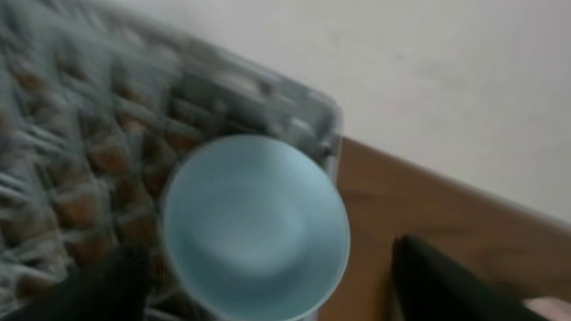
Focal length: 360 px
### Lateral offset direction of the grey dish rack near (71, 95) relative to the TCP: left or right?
Left, no doubt.

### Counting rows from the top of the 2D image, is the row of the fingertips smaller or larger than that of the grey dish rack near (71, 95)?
The row number is larger for the fingertips.

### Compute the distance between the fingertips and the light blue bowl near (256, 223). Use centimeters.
About 17.0 cm from the light blue bowl.

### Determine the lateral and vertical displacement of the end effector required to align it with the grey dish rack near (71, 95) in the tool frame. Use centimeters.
Move 19.2 cm left and 5.3 cm down.

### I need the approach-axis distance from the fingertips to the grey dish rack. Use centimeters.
25.9 cm in the pointing direction.

